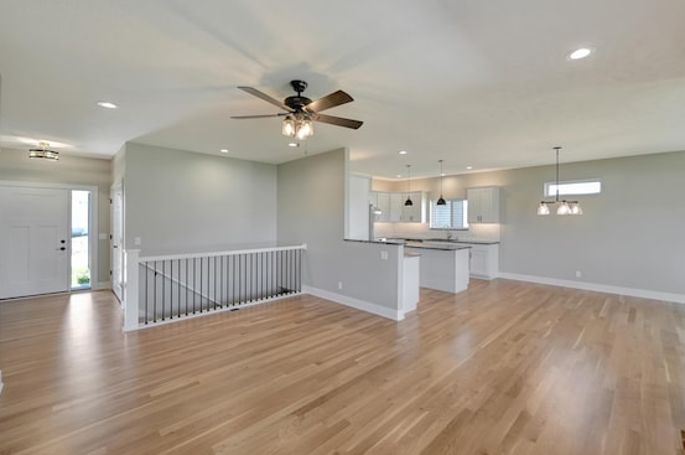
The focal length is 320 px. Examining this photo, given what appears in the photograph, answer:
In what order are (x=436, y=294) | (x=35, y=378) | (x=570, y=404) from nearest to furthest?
(x=570, y=404) < (x=35, y=378) < (x=436, y=294)

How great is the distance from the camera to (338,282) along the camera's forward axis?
569 cm

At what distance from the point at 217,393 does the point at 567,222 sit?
7429 millimetres

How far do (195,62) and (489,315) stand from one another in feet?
16.2

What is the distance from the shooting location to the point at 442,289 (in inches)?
254

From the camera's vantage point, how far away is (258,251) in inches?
222

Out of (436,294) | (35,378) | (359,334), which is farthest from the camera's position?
(436,294)

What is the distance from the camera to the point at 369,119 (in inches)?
157

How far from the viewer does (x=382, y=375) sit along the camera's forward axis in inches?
119

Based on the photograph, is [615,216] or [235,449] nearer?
[235,449]

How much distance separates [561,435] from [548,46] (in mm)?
2743

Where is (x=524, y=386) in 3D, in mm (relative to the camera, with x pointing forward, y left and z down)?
(2768, -1638, 1417)

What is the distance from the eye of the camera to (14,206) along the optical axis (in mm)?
6111

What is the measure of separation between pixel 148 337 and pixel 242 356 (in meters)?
1.44

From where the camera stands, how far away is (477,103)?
3.33 metres

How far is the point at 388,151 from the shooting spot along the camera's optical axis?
5.95 metres

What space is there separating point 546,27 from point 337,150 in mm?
3921

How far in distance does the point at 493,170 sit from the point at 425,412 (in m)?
7.05

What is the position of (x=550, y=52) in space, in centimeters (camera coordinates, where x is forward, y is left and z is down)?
(228, -156, -131)

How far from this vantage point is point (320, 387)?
9.27ft

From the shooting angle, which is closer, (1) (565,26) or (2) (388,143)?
(1) (565,26)

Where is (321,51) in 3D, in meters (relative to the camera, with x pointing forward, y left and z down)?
(2.38, 0.15, -1.32)

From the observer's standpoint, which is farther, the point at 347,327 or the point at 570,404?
the point at 347,327
